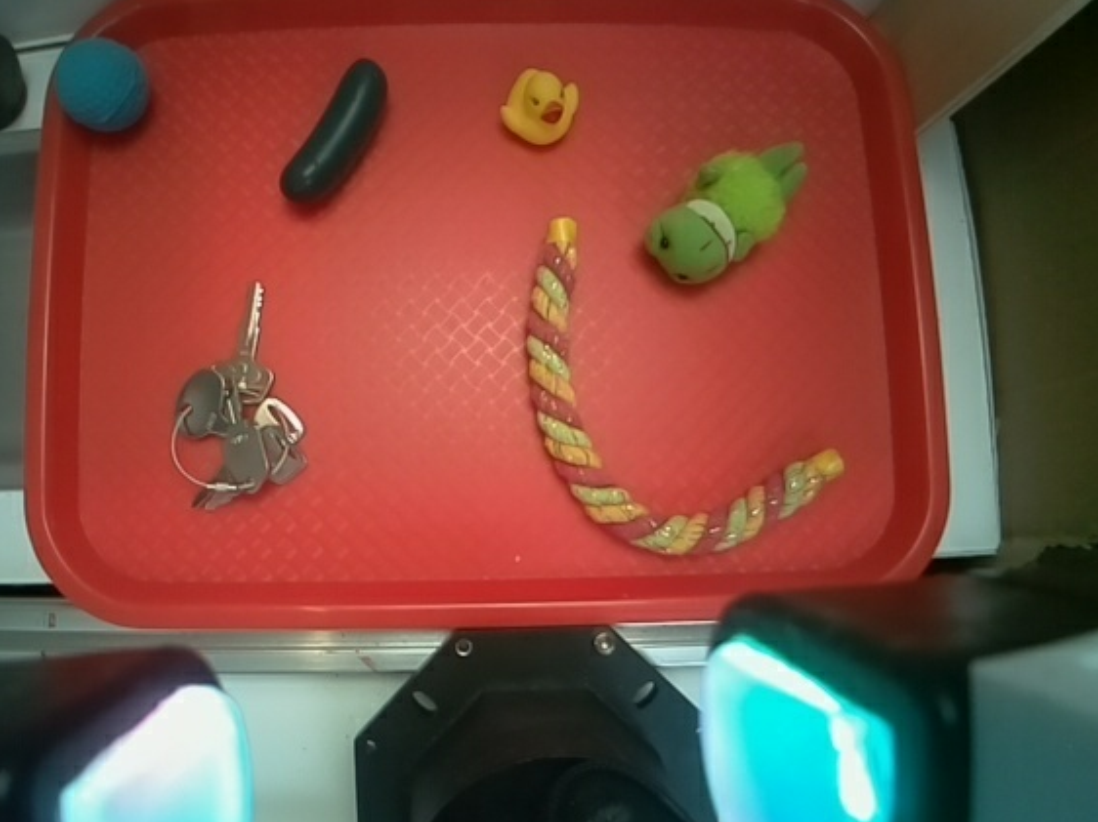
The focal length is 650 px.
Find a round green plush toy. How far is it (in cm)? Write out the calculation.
Pixel: (731, 209)
Edge pixels: (667, 272), (797, 142)
Size in pixels = sqrt((797 - 667)^2 + (272 - 142)^2) = 184 px
Physical size: about 8.1 cm
Depth = focal length * physical size / size in pixels = 650 * 8.1 / 184 = 28.6 cm
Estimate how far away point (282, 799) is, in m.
0.275
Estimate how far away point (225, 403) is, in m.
0.280
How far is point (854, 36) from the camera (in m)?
0.294
